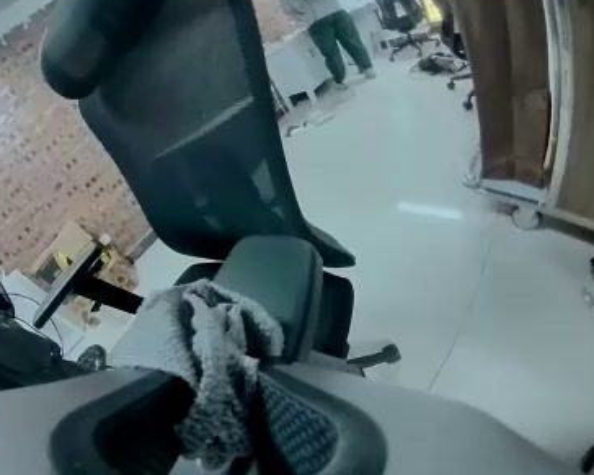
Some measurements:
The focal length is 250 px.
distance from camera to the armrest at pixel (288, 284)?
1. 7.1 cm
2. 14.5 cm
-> 2.
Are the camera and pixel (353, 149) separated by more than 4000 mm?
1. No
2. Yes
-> 1.
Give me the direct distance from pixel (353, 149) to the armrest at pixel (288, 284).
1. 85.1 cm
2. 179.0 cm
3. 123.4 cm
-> 2.
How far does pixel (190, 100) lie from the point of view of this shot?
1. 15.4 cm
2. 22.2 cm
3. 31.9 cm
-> 3.
